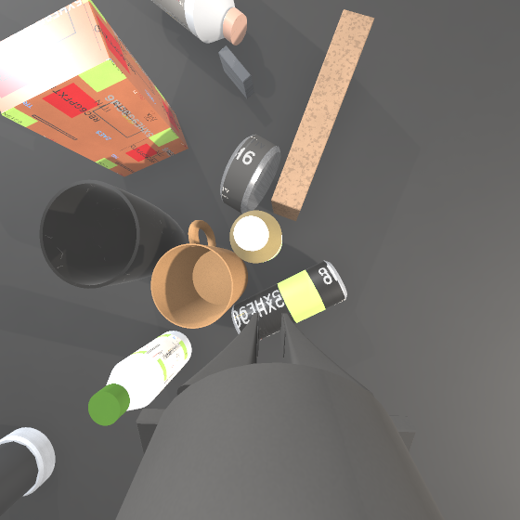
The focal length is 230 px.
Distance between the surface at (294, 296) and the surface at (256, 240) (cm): 9.5
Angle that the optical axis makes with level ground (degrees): 84
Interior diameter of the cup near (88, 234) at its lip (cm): 8.8
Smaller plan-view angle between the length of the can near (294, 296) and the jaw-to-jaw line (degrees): 28
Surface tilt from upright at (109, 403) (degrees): 90
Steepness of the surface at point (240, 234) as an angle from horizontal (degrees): 0
